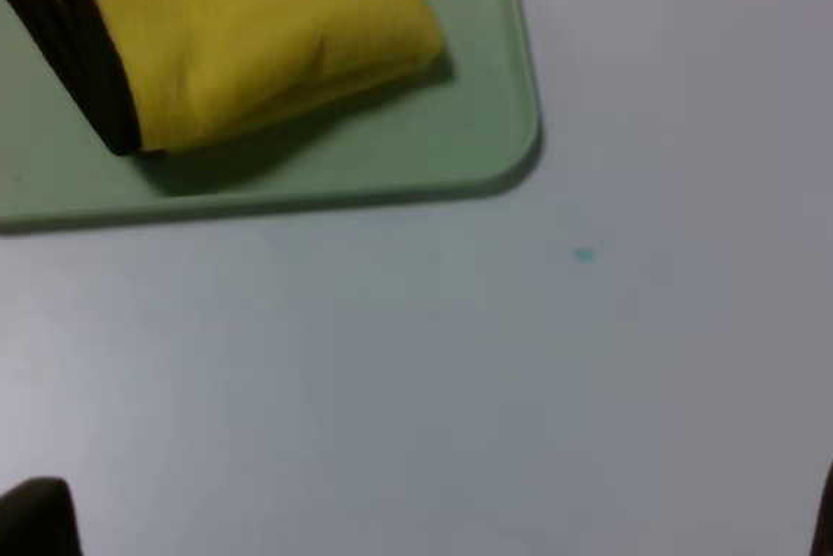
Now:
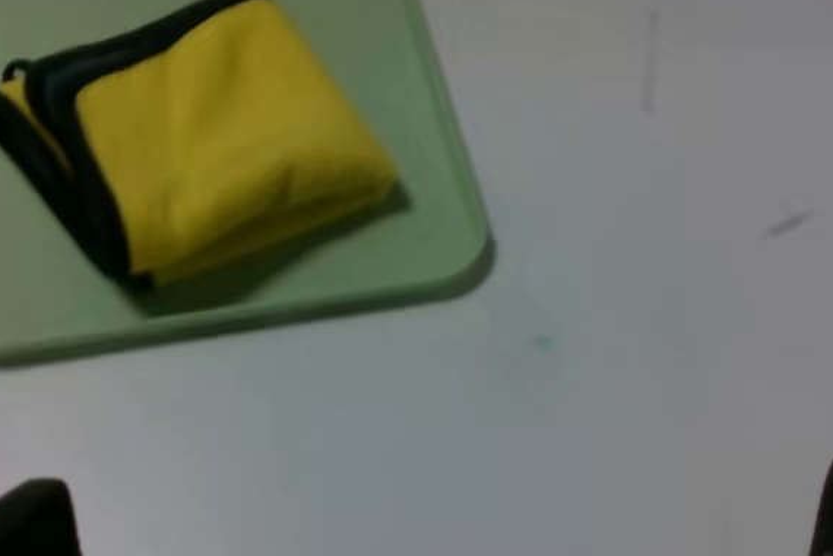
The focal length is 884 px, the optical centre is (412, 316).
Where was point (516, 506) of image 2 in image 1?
[534, 431]
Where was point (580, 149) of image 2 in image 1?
[653, 17]
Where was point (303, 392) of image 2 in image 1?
[324, 291]
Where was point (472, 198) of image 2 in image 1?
[525, 75]
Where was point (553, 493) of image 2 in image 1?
[573, 420]
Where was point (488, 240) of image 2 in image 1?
[539, 133]
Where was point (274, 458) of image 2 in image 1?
[290, 362]
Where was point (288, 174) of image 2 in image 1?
[321, 47]
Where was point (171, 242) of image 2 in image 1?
[188, 122]
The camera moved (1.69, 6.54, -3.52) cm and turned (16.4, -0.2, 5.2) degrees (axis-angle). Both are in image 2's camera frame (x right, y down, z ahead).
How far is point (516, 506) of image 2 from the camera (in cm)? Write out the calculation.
In image 1: (534, 431)
Lens distortion: small
Without the rotation = (534, 431) rotated by (-16.4, 0.2, -5.2) degrees = (570, 693)
Disparity in y = 693 - 506 = 187 px
Pixels from centre = 693 - 316 = 377 px
Depth = (focal length * move down - pixels from centre * move ahead) / disparity = (884 * 6.54 - 377 * (-3.52)) / 187 = (5781.36 - (-1327.04)) / 187 = 7108.4 / 187 = 38.0 cm
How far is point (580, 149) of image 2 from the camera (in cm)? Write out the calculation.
In image 1: (653, 17)
Lens distortion: small
Without the rotation = (653, 17) rotated by (-16.4, 0.2, -5.2) degrees = (628, 261)
Disparity in y = 261 - 149 = 112 px
Pixels from centre = 261 - 316 = -55 px
Depth = (focal length * move down - pixels from centre * move ahead) / disparity = (884 * 6.54 - (-55) * (-3.52)) / 112 = (5781.36 - 193.6) / 112 = 5587.76 / 112 = 49.9 cm
